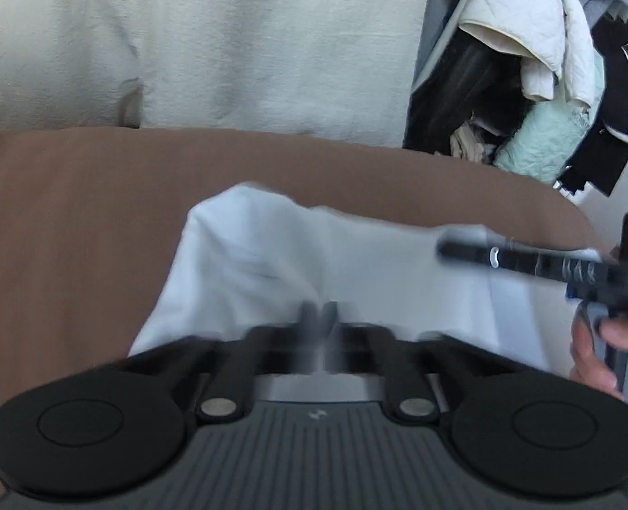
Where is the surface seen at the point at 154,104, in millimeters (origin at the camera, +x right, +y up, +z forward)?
(-193, 178, 347)

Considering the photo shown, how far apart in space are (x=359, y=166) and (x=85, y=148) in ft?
0.83

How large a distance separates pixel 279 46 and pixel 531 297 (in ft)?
1.41

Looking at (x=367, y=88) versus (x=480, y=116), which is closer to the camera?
(x=367, y=88)

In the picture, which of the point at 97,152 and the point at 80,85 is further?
the point at 80,85

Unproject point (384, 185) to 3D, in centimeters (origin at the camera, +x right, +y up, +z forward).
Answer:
(6.9, 6.7, 32.2)

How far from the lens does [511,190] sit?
1.577 feet

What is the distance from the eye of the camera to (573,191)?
140.0 cm

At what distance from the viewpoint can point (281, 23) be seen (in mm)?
372

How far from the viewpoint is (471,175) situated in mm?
444

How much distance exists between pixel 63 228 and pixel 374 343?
19.2cm

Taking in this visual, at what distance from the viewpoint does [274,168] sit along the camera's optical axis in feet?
0.91

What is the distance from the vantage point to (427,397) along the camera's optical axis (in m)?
0.07

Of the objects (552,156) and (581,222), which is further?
(552,156)

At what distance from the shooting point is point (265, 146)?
0.973 ft

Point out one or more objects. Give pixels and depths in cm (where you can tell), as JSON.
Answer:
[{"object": "cream wall", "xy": [221, 41], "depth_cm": 32.9}, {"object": "brown bed sheet", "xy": [62, 231], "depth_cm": 16.7}, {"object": "heaped clothes rack", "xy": [538, 64]}, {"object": "white garment", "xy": [266, 259]}]

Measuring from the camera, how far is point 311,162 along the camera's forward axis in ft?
0.99

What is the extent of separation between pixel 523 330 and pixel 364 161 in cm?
22.9
